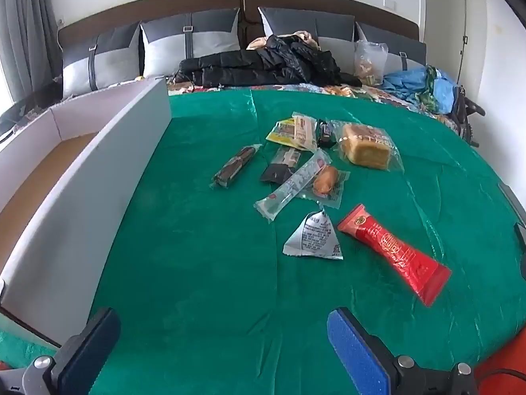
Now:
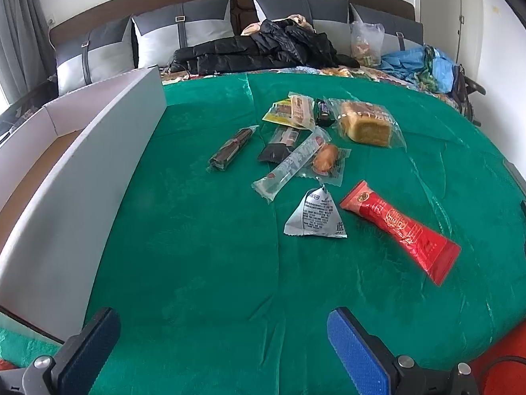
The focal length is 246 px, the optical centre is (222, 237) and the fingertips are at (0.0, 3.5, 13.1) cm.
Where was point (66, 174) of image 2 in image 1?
[75, 183]
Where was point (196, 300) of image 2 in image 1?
[197, 313]
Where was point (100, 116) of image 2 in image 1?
[108, 127]
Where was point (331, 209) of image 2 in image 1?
[329, 232]
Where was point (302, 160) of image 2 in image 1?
[303, 181]
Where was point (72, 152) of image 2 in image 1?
[82, 161]
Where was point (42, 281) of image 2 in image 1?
[48, 288]
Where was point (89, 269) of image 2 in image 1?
[91, 278]
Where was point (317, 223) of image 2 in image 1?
[315, 244]
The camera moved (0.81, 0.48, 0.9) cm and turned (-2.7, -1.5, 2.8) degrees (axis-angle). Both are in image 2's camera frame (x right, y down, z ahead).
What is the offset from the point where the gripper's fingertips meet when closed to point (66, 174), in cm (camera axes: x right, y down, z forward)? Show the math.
Match in image 1: (75, 183)
Lens distortion: too large to triangulate
Depth ≈ 17.8 cm
Right of the camera ≈ -13.6 cm
Down from the camera ≈ -5.5 cm
Offset = (right, down, depth) - fingertips = (-13.6, -5.5, 17.8) - (0.0, 3.5, 13.1) = (-13.6, -9.0, 4.7) cm
Between the fingers? no
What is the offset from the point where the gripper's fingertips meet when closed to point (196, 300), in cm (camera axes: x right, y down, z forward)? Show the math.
Match in image 1: (197, 313)
Lens distortion: small
Without the rotation = (197, 313) rotated by (2.7, 1.5, -2.8) degrees = (207, 301)
Disparity in x = 207 - 196 = 11 px
Pixels from centre = 207 - 222 = -15 px
Depth = (focal length × move right - pixels from centre × move ahead) / disparity = (246 × 0.81 - (-15) × 0.9) / 11 = (199.26 - (-13.5)) / 11 = 212.76 / 11 = 19.3 cm
Right of the camera ≈ -2.1 cm
Down from the camera ≈ 5.1 cm
Offset = (right, down, depth) - fingertips = (-2.1, 5.1, 19.3) - (0.0, 3.5, 13.1) = (-2.1, 1.6, 6.2) cm
Between the fingers? no
